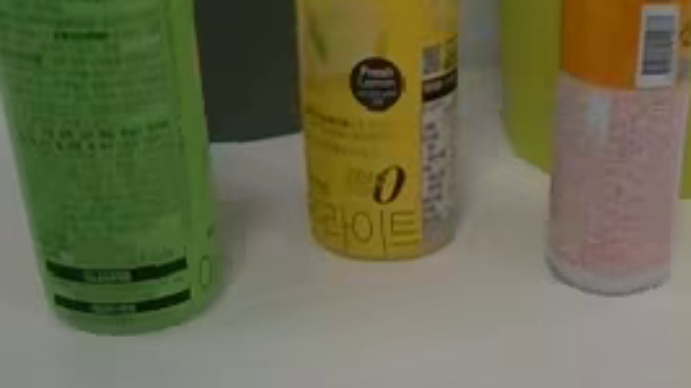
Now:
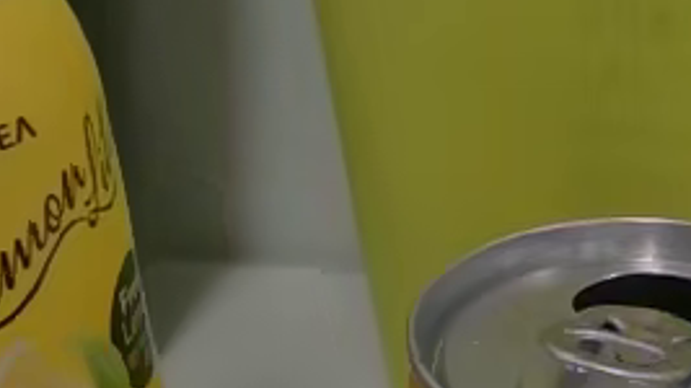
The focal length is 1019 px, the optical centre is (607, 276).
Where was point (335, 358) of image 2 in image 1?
[462, 100]
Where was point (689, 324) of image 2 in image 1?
out of view
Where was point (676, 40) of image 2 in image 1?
out of view
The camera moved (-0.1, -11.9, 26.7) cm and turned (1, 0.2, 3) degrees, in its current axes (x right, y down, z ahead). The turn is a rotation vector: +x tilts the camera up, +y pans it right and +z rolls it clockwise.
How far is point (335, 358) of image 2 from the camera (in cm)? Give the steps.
In image 1: (462, 100)
Lens distortion: small
Corrected for the turn = (462, 100) rotated by (-1, -0.2, -3) degrees = (450, 126)
Disparity in y = 126 - 358 = -232 px
Pixels from centre = 126 - 276 = -150 px
Depth = (focal length · move down - pixels from centre · move ahead) / disparity = (1019 · (-11.9) - (-150) · 26.7) / (-232) = (-12126.1 - (-4005)) / (-232) = -8121.1 / (-232) = 35.0 cm
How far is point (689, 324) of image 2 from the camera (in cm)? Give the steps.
In image 1: out of view, so can't triangulate
Depth by eye ≈ 11.7 cm
